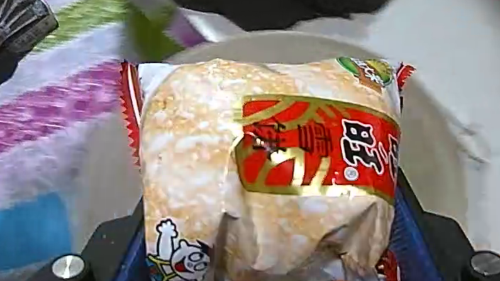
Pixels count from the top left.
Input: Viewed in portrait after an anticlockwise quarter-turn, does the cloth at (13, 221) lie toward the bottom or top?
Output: Bottom.
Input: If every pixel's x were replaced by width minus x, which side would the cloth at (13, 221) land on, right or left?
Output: Right.
